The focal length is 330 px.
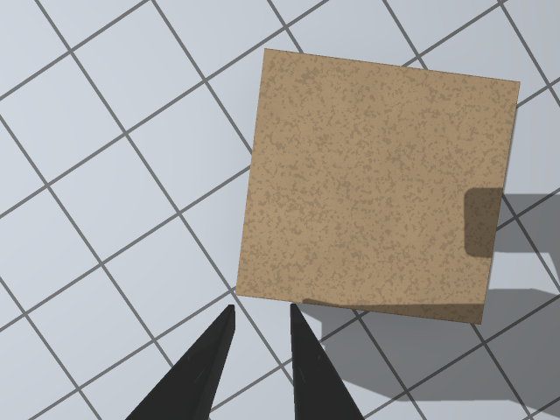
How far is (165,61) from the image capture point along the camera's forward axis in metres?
0.195

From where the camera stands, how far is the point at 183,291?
0.667ft

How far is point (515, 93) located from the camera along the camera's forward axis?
15.7 centimetres

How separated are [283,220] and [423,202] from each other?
0.226 feet

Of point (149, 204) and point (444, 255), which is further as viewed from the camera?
point (149, 204)

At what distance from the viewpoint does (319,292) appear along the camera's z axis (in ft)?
0.529

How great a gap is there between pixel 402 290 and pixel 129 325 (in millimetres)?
164

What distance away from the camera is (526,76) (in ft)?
0.648

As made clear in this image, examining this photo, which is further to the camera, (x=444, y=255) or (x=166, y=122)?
(x=166, y=122)

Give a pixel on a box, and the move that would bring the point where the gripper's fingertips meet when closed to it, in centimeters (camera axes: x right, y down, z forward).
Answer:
[374,186], offset (5.4, -6.0, 0.7)

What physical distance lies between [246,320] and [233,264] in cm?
3.6

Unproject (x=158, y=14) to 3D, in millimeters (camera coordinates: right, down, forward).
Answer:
(-72, -116, 194)

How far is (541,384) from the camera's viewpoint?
0.684ft

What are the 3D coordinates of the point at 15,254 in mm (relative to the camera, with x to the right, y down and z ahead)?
(-163, 27, 201)

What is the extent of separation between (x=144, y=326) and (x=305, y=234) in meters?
0.123

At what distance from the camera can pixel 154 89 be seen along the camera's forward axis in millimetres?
196

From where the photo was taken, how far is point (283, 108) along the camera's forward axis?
0.156 m

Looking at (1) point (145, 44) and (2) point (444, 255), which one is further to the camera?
(1) point (145, 44)
